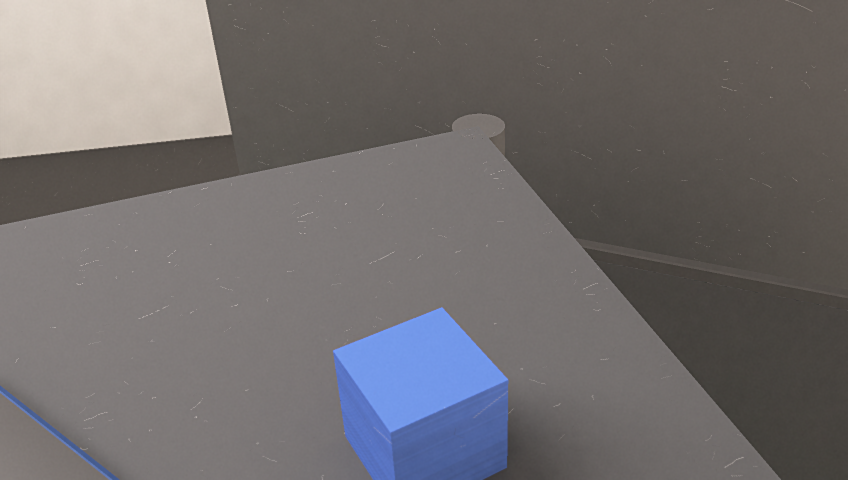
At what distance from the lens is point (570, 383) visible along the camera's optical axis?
222 mm

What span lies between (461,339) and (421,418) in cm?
2.5

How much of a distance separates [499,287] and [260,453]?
0.086m

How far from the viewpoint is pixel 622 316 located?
242 mm

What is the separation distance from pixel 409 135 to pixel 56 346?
0.543 metres

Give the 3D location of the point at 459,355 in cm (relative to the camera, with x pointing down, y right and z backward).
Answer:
(2.5, 0.8, -19.1)

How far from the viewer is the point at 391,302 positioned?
0.252 meters

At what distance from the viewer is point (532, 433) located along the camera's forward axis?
0.209 m

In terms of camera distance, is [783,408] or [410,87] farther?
[410,87]

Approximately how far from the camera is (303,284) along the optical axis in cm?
26.1

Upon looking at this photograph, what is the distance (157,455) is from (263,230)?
0.310 feet

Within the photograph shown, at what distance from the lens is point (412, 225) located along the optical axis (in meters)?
0.283

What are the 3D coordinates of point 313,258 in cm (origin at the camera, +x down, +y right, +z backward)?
(0.6, -3.5, -27.1)

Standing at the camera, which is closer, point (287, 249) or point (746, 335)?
point (287, 249)

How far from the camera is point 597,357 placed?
0.752ft

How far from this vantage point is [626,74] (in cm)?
65.4

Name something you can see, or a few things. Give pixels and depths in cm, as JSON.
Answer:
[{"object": "block", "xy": [423, 402], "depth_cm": 18.0}]

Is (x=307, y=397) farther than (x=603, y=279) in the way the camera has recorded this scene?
No
